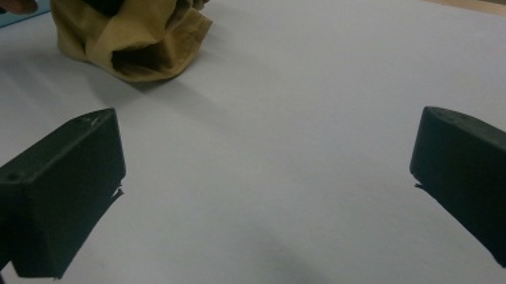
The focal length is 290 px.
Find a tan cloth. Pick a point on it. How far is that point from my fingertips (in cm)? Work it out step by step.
Where the fingertips would meet: pixel (269, 140), depth ≈ 11.2 cm
Tan cloth: pixel (141, 43), depth ≈ 22.6 cm
Forward = object depth - fingertip depth = 22.6 - 11.2 = 11.4 cm
Right of the fingertips ≈ -9.0 cm
Down from the fingertips ≈ -6.8 cm
Straight-line distance = sqrt(forward^2 + right^2 + down^2) = sqrt(11.4^2 + (-9.0)^2 + (-6.8)^2) = 16.0 cm
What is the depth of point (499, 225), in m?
0.066
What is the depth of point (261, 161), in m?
0.187
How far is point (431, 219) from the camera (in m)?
0.152
